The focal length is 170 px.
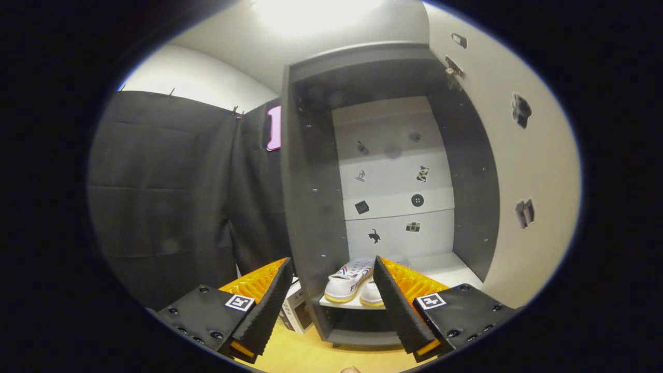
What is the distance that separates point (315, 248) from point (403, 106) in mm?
553

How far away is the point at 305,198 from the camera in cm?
29.9

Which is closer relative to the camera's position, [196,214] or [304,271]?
[304,271]

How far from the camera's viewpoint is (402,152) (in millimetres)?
470

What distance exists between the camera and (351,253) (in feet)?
1.583

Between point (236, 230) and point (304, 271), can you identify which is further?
point (236, 230)

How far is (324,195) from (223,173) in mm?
659

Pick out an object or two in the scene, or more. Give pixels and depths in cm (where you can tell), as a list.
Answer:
- wooden floor (305,355)
- shoe cabinet (311,207): 31.6 cm
- small box (295,311): 33.5 cm

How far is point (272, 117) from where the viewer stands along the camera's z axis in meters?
0.736

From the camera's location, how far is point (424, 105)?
44.4 cm

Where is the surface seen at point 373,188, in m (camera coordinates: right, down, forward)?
(0.106, -0.017, 0.486)

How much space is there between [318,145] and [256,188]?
0.470 meters

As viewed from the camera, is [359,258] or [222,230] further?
[222,230]

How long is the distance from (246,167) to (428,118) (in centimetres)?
80.9

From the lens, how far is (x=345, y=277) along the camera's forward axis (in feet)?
0.957

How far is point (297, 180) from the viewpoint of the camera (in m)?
0.284

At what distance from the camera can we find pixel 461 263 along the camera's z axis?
0.303 metres

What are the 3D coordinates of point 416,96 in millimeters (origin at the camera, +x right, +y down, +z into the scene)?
(273, -380, 440)
